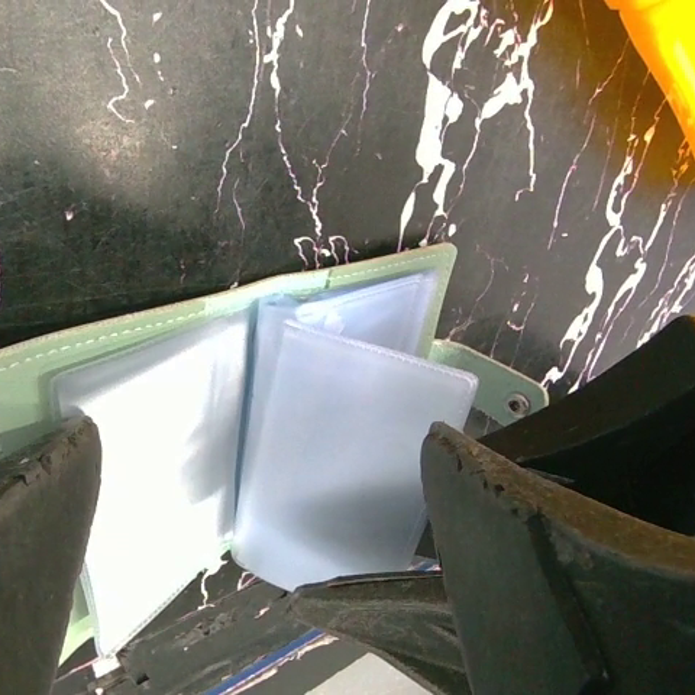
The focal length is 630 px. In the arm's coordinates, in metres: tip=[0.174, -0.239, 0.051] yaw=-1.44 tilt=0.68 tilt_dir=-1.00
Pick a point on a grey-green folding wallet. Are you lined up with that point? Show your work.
Grey-green folding wallet: pixel (191, 375)
Where the gripper would land if lowered vertically: (188, 362)
Error right in the picture ≈ 0.001 m
Error up in the picture ≈ -0.005 m
Picture right, in the arm's axes = (cos(yaw), sin(yaw)) = (cos(-1.44), sin(-1.44)) = (0.130, -0.991)
Picture up, in the arm's axes = (-sin(yaw), cos(yaw)) = (0.991, 0.130)
Move = error right × picture right + error up × picture up = 0.001 × (0.130, -0.991) + (-0.005) × (0.991, 0.130) = (-0.005, -0.002) m
Goal = tip + move = (0.174, -0.239) + (-0.005, -0.002) = (0.169, -0.241) m
Length of the move = √((-0.005)² + (-0.002)²) = 0.005 m
Lined up (within 0.02 m)? 0.005 < 0.02, so yes
